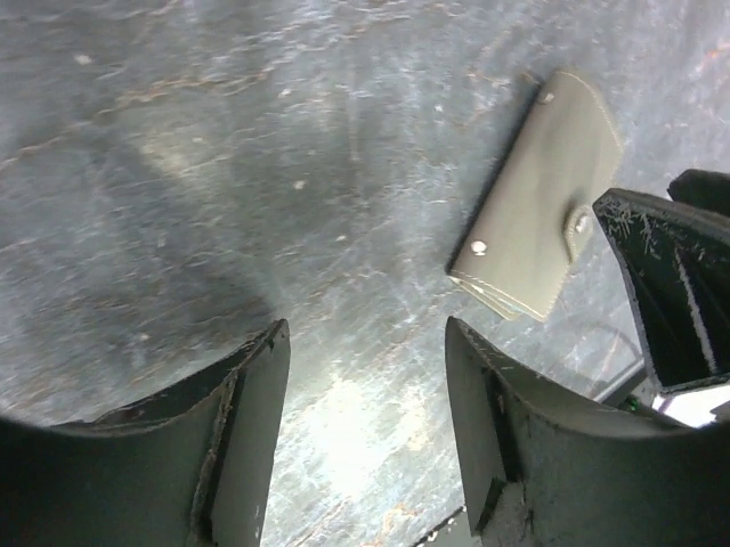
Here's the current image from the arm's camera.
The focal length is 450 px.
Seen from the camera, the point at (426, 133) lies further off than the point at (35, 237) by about sixty-seven millimetres.
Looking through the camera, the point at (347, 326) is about one hundred seventy-three millimetres away.
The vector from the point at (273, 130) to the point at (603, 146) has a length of one hundred seventy-six millimetres.
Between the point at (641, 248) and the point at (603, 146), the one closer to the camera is the point at (641, 248).
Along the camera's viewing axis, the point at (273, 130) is one hundred thirty millimetres out.
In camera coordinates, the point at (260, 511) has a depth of one hundred eleven millimetres.
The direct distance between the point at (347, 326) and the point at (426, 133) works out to seventy-nine millimetres.
